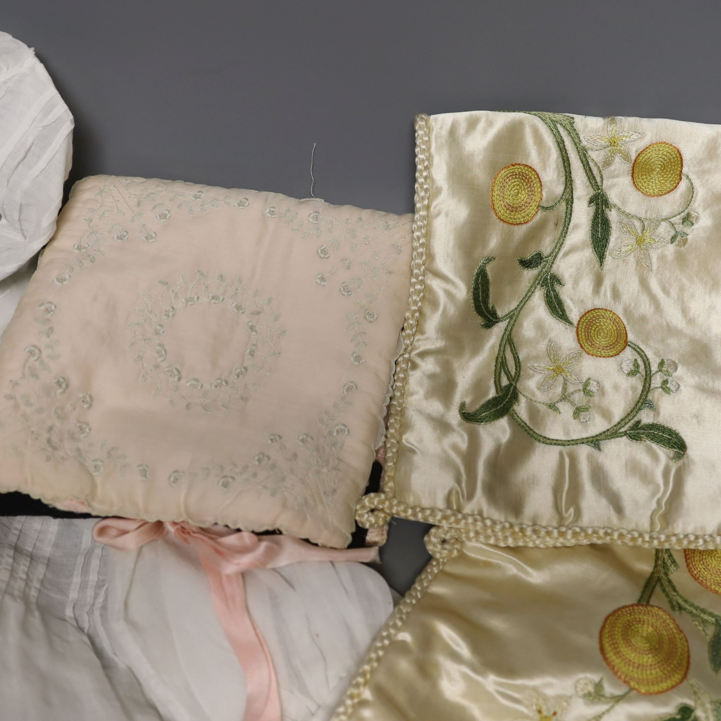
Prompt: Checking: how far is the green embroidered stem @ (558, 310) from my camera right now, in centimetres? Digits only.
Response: 59.3

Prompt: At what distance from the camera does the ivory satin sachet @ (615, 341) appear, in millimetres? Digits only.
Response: 589

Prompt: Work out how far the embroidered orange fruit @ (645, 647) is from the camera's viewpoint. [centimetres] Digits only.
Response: 51.7

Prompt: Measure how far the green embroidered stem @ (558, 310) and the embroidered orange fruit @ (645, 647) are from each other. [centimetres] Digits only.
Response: 22.8

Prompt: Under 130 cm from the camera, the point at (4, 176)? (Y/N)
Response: Y.

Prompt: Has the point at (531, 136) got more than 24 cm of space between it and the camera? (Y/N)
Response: Y.

